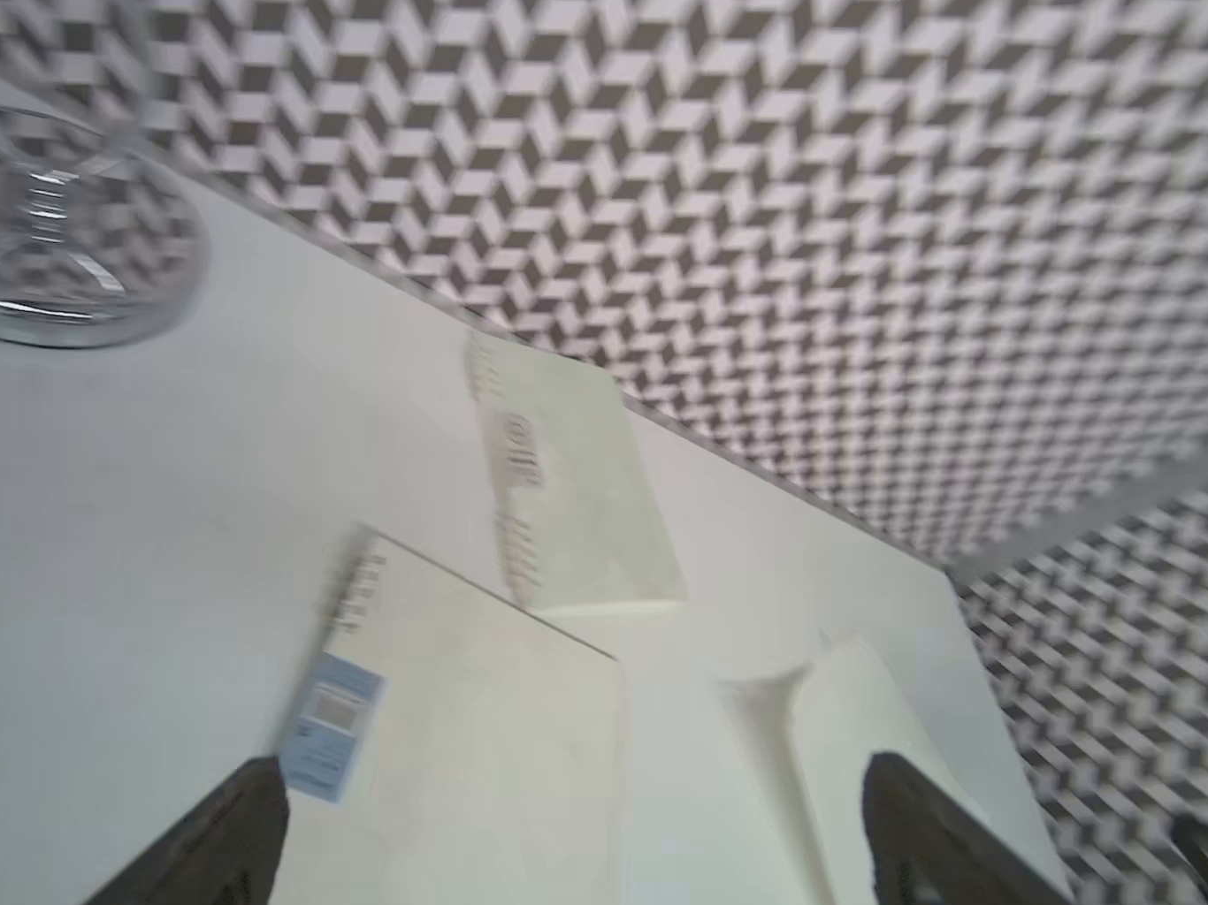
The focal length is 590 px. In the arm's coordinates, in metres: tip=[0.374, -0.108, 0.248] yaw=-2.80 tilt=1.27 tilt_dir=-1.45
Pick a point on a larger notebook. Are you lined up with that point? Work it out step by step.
Larger notebook: at (453, 738)
Where the gripper would land if lowered vertically: (210, 897)
Gap right in the image ≈ 0.102 m
Gap up in the image ≈ 0.069 m
Image right, in the arm's axes = (cos(yaw), sin(yaw)) = (cos(-2.80), sin(-2.80)) = (-0.942, -0.335)
Image up, in the arm's axes = (-sin(yaw), cos(yaw)) = (0.335, -0.942)
Move = gap right * image right + gap up * image up = 0.102 * (-0.942, -0.335) + 0.069 * (0.335, -0.942) = (-0.073, -0.099) m
New position = tip + move = (0.374, -0.108) + (-0.073, -0.099) = (0.301, -0.207) m
Distance to move = sqrt((-0.073)^2 + (-0.099)^2) = 0.123 m
Lined up (within 0.02 m)? 0.123 >= 0.02, so no
